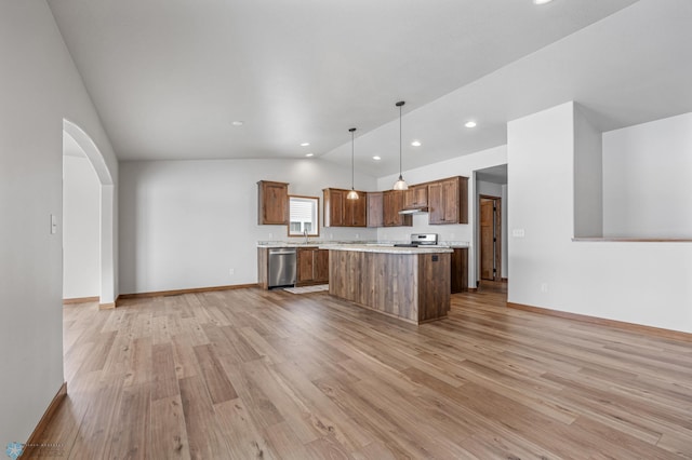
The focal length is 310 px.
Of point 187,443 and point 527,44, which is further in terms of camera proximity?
point 527,44

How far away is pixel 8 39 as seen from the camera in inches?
58.9

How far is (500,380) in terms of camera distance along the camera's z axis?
2348mm

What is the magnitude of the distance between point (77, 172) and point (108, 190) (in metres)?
0.93

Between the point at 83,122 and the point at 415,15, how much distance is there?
3217 mm

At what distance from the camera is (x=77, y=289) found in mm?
5305

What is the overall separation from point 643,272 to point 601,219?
1537 millimetres

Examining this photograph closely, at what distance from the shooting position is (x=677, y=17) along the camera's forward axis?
2660 millimetres

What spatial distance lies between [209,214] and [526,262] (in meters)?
5.95

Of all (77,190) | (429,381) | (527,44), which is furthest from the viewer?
(77,190)

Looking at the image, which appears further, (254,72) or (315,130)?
(315,130)

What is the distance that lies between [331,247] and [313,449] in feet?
13.1

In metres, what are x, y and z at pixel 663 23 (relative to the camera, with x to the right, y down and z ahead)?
(2.82, -1.84, 2.73)

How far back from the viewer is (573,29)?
9.29 feet

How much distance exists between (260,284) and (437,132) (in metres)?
4.84

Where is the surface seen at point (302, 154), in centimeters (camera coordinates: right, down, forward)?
(-101, -174, 711)

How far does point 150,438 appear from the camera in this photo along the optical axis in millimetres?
1706

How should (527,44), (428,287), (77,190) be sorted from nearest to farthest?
(527,44) < (428,287) < (77,190)

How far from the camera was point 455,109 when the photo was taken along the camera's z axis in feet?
15.1

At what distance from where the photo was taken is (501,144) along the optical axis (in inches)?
228

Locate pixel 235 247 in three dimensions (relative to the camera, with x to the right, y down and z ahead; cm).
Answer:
(-243, 39, 672)

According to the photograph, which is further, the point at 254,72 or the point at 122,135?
the point at 122,135

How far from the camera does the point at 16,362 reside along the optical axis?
1.54 meters
